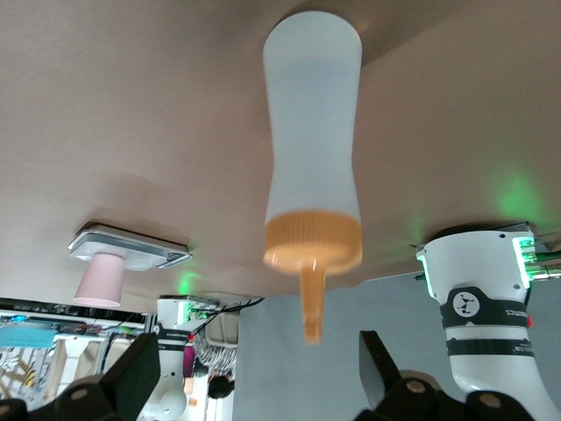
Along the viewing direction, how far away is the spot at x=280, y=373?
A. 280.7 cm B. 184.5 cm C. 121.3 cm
C
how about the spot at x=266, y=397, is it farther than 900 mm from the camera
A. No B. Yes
B
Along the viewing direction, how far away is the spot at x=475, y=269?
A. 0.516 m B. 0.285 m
A
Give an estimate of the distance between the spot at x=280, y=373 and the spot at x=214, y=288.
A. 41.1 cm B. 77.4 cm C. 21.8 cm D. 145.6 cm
A
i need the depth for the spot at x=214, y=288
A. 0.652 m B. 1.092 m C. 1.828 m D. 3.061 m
B
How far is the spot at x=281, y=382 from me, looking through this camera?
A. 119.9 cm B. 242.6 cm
A
